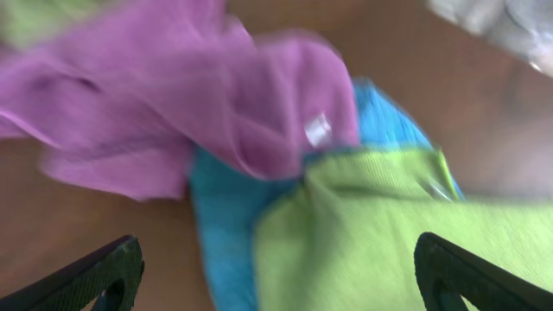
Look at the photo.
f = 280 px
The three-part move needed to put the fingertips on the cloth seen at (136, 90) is 109 mm to the left, 26 mm up and 149 mm forward.
